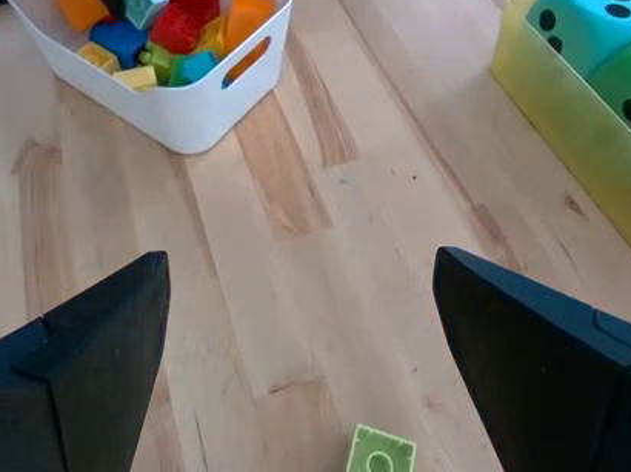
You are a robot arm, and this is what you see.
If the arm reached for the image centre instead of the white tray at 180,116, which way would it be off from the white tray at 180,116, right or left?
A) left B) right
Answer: B) right
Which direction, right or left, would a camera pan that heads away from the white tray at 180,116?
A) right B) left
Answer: A) right
